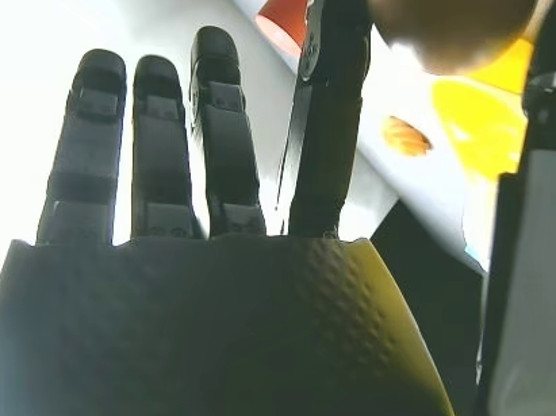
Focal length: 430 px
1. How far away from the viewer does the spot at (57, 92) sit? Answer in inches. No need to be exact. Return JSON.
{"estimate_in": 14}
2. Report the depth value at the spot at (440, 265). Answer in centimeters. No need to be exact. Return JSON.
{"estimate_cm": 76}
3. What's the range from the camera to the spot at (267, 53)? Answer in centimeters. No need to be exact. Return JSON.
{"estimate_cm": 42}
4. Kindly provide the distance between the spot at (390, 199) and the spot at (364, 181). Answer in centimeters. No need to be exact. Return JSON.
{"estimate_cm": 7}
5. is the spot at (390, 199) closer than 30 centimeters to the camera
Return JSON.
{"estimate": false}
